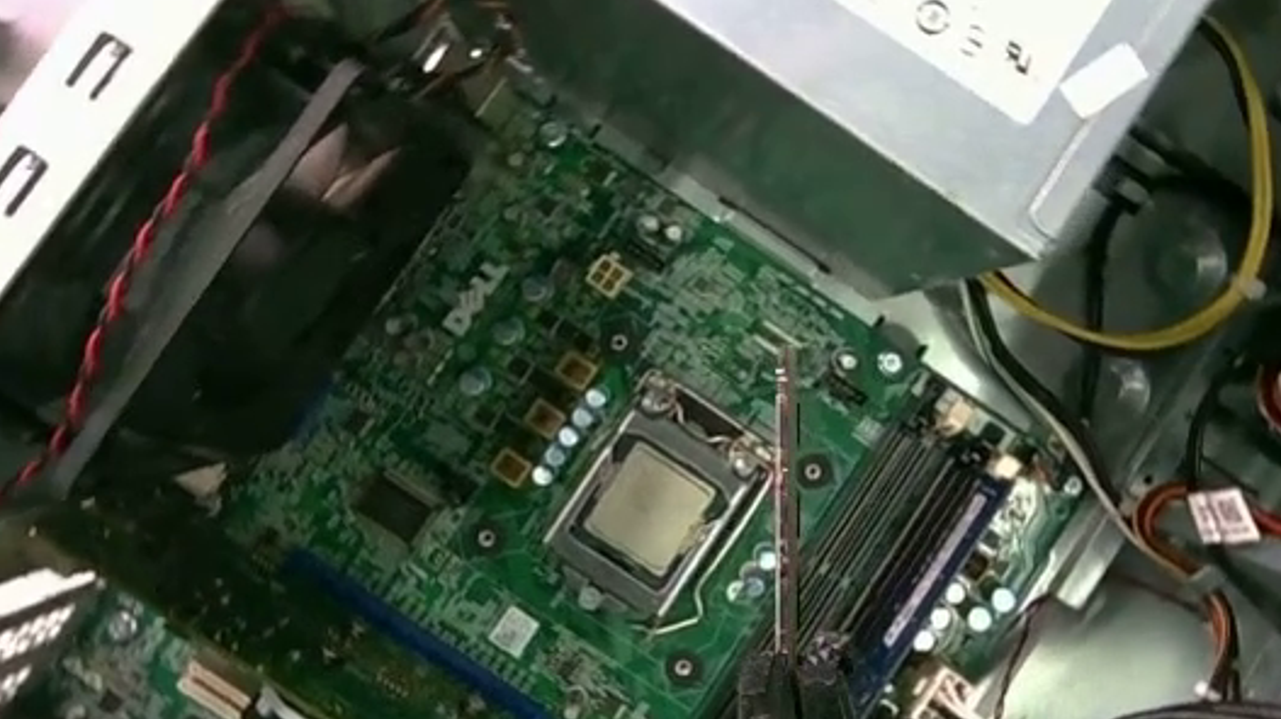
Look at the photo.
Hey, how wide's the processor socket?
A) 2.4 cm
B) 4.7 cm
B) 4.7 cm
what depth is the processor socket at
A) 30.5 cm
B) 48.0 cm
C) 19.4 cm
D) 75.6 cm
A) 30.5 cm
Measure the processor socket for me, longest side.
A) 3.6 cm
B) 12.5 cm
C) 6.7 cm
C) 6.7 cm
